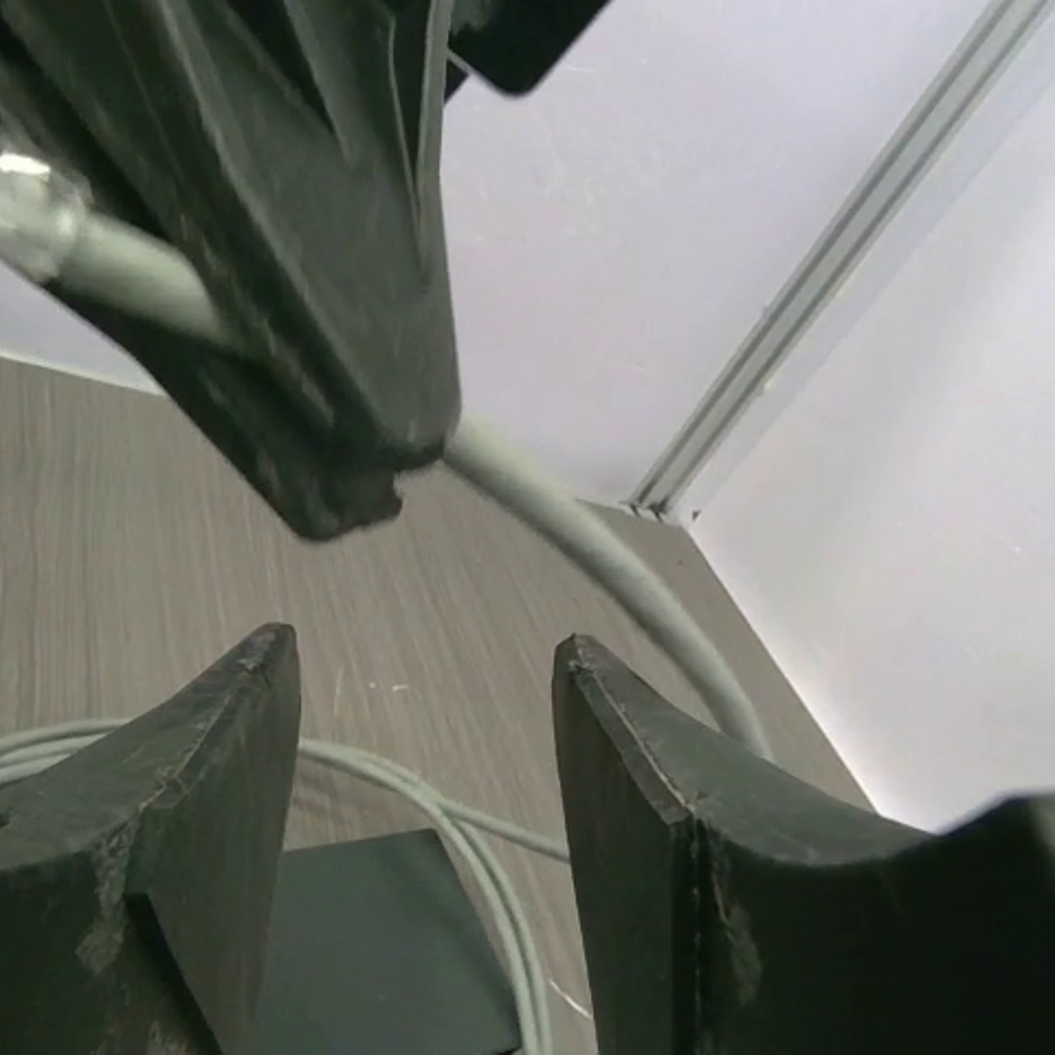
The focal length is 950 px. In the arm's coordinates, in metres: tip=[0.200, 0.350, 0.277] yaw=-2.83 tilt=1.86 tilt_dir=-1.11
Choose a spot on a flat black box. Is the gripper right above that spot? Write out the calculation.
Flat black box: at (401, 946)
Where the gripper would land: below the image
Error right in the image ~ 0.106 m
Error up in the image ~ 0.124 m
Image right, in the arm's axes = (cos(yaw), sin(yaw)) = (cos(-2.83), sin(-2.83)) = (-0.952, -0.307)
Image up, in the arm's axes = (-sin(yaw), cos(yaw)) = (0.307, -0.952)
Move = error right * image right + error up * image up = 0.106 * (-0.952, -0.307) + 0.124 * (0.307, -0.952) = (-0.063, -0.151) m
Target = tip + move = (0.200, 0.350) + (-0.063, -0.151) = (0.137, 0.199) m
Length of the move = sqrt((-0.063)**2 + (-0.151)**2) = 0.164 m
Lined up (within 0.02 m)? 0.164 >= 0.02, so no
